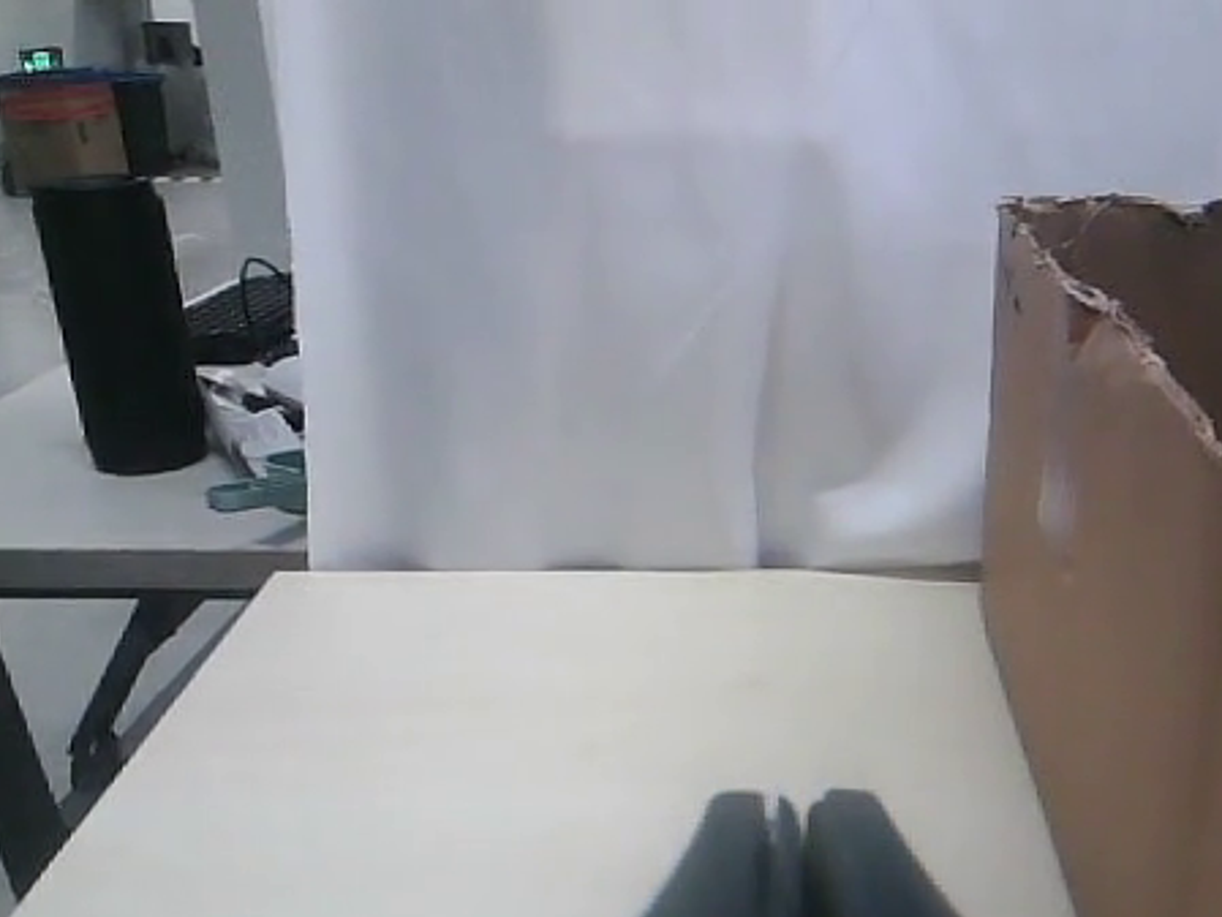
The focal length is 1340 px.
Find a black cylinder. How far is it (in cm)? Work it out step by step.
Position in the image: (99, 224)
Opposite edges: (91, 178), (158, 472)
Apparent size = √((158 - 91)² + (472 - 178)²) = 302 px
Physical size ≈ 19.0 cm
Depth = focal length × physical size / apparent size = 1340 × 19.0 / 302 = 84.3 cm
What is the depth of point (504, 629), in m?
0.662
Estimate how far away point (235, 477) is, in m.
0.897
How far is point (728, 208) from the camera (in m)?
0.639
